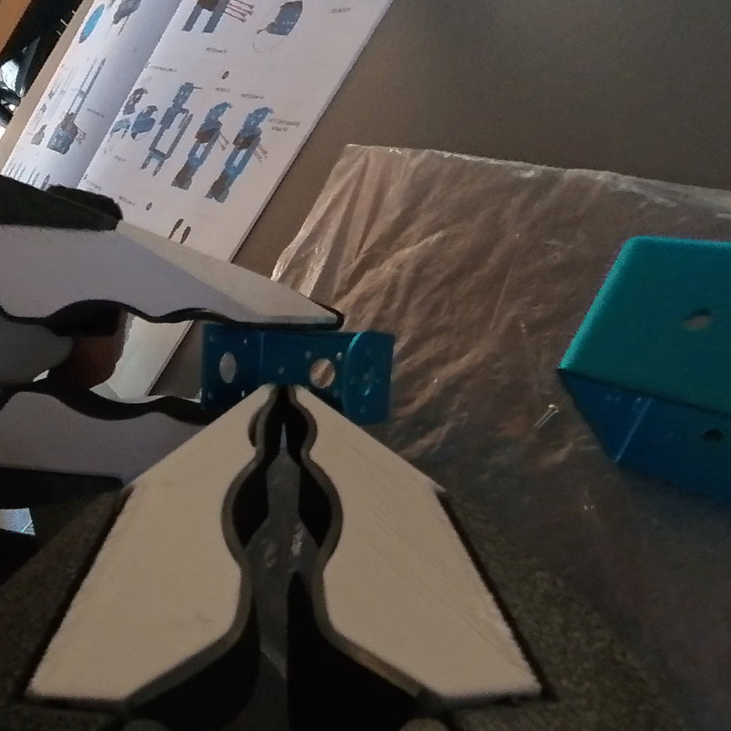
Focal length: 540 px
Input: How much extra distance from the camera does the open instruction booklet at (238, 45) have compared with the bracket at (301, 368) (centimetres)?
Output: Roughly 17.9 centimeters.
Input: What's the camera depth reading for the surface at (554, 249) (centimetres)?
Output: Roughly 17.4 centimeters.
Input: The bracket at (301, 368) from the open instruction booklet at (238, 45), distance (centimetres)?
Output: Roughly 26.2 centimeters.
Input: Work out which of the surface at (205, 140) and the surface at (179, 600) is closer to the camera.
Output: The surface at (179, 600).
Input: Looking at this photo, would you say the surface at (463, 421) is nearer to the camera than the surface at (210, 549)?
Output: No.
